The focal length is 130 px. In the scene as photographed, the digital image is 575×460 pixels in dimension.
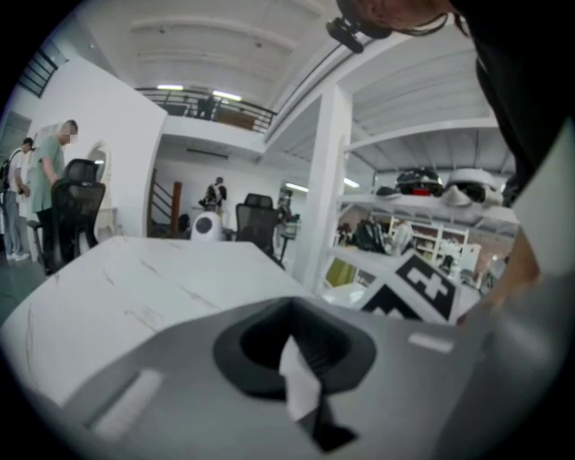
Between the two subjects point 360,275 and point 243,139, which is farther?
point 243,139

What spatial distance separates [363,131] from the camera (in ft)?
5.70

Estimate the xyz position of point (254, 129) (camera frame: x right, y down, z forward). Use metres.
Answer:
(-0.834, -2.527, 2.879)

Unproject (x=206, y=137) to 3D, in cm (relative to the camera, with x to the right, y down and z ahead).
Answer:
(-176.9, -202.7, 231.8)

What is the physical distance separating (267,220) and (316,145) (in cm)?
94.8

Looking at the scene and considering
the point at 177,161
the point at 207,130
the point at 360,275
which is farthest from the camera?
the point at 177,161

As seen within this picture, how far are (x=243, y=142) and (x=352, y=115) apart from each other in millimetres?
2317

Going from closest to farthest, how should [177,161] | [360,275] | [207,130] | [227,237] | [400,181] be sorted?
[400,181], [227,237], [360,275], [207,130], [177,161]

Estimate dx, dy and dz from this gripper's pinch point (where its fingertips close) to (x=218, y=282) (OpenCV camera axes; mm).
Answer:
(-192, 85, 213)

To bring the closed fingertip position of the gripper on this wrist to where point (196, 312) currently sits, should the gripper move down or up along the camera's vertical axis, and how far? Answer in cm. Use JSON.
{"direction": "down", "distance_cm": 10.4}

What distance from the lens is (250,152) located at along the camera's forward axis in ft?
9.80

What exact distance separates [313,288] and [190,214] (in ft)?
13.04

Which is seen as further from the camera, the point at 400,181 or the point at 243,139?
the point at 243,139

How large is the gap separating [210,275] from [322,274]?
38.03 inches

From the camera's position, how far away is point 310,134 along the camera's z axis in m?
2.25

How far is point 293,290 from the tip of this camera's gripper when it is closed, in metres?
0.27

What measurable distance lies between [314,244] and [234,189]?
363.8 cm

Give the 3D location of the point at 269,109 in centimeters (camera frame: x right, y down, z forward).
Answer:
(-65.0, -438.0, 388.3)

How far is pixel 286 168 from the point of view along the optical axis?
4.33 meters

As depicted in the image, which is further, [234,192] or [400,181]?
[234,192]

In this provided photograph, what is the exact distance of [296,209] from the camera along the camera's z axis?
5.57 m

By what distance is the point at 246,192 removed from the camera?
160.22 inches

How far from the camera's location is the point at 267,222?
5.076 ft

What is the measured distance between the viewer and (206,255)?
464mm

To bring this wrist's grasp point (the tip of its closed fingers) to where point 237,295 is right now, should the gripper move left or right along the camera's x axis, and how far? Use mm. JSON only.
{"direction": "left", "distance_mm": 127}

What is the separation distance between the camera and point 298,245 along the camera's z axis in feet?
4.06

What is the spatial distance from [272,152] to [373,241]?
9.467ft
